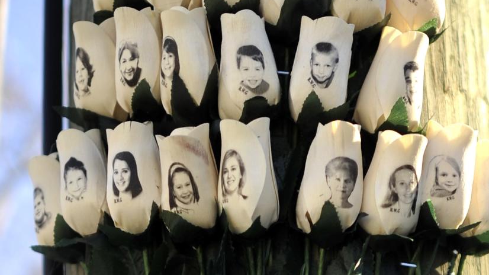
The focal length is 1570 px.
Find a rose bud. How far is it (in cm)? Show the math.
Position in the image: (247, 174)
Edges: (244, 124), (249, 226)
Size in the image = sqrt((249 - 244)^2 + (226 - 124)^2) = 102 px
Actual size ≈ 4.8 cm
Distance from the camera = focal length * actual size / size in the image = 1570 * 4.8 / 102 = 73.9 cm
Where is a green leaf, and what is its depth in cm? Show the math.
Position in the image: (327, 227)
Edges: (324, 247), (330, 201)
Size in the image = sqrt((330 - 324)^2 + (247 - 201)^2) = 46 px
Actual size ≈ 2.2 cm
Distance from the camera = focal length * actual size / size in the image = 1570 * 2.2 / 46 = 75.1 cm
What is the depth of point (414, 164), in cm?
75.8
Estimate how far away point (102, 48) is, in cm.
81.2
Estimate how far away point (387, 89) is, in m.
0.77
